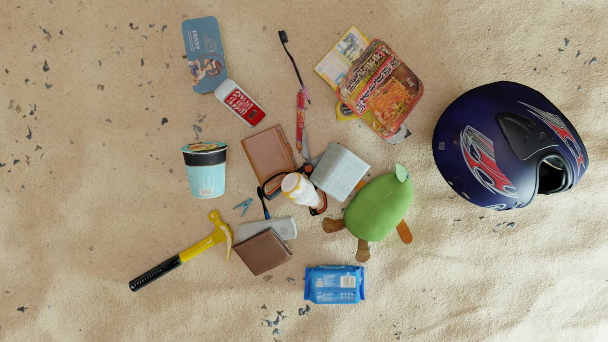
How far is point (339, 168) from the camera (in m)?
0.991
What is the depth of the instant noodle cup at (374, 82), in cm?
100.6
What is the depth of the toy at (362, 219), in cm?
106.5
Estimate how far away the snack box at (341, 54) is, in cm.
104.1
